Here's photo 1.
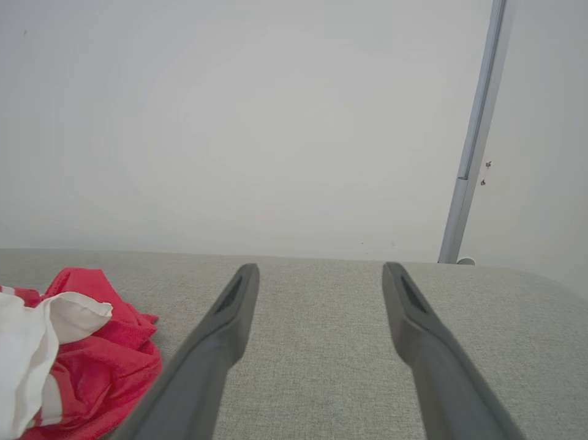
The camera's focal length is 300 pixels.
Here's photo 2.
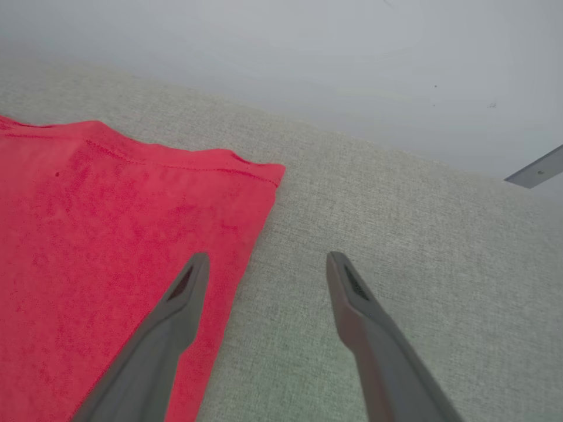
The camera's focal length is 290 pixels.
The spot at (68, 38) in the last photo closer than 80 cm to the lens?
Yes.
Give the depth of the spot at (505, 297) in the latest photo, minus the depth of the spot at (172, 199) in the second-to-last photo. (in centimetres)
-43.3 cm.
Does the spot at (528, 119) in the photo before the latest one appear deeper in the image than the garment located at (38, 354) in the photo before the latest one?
Yes.
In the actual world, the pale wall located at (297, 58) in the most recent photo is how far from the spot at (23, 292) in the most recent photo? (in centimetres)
31.6 cm.
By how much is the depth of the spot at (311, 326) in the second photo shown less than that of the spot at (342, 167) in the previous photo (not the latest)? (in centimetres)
42.0 cm.
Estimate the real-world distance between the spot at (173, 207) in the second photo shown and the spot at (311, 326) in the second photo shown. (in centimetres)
11.3 cm.
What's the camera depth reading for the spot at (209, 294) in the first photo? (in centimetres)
37.8 cm.
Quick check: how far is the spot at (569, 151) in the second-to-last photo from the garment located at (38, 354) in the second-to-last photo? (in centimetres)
85.8 cm.
